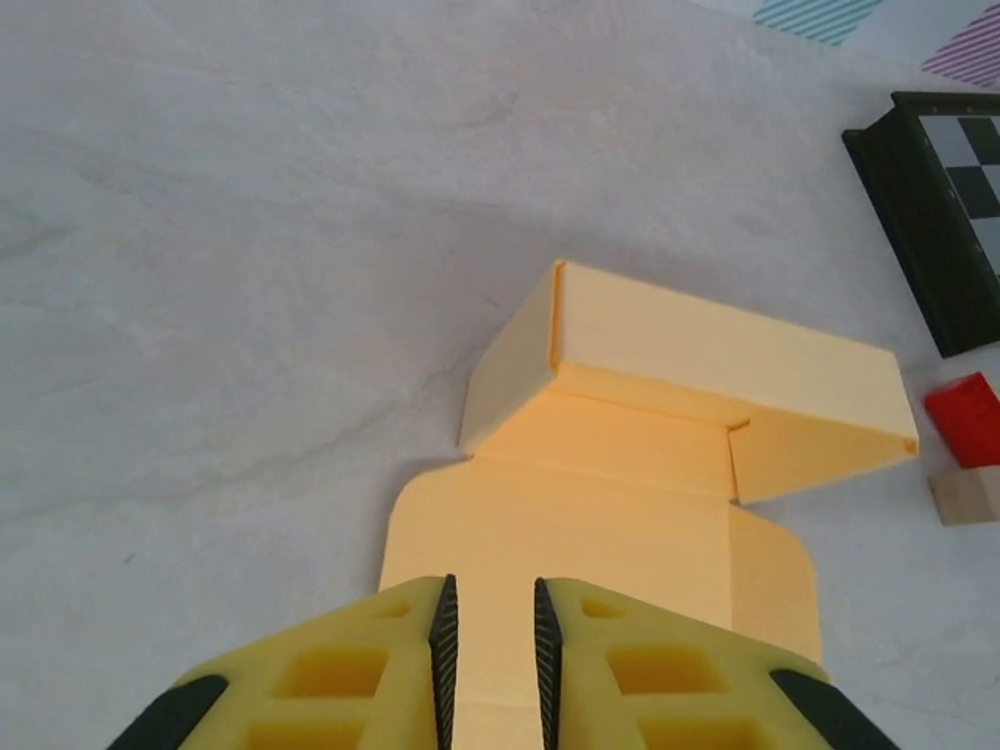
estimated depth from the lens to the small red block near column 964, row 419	37 cm
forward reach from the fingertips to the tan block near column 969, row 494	21 cm
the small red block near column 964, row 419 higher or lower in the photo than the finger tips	higher
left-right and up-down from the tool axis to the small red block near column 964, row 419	right: 29 cm; down: 11 cm
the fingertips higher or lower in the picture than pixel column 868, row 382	lower
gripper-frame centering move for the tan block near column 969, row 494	right: 27 cm; down: 14 cm
